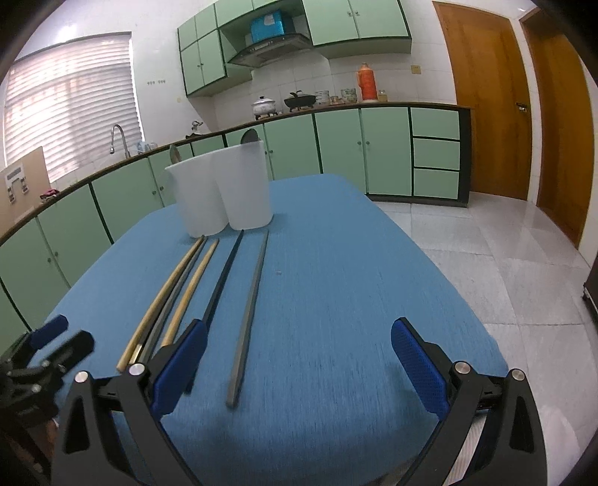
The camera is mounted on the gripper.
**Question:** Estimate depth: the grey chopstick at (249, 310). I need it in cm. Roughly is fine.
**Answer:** About 18 centimetres.

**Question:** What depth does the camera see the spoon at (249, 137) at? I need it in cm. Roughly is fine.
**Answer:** About 27 centimetres.

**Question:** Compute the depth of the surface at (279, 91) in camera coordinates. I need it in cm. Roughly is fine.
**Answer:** About 201 centimetres.

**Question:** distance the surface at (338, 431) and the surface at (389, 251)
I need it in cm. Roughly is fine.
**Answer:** About 18 centimetres.

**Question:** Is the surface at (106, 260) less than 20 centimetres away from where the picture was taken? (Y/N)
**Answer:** N.

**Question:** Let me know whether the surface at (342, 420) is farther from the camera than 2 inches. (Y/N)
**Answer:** Y.

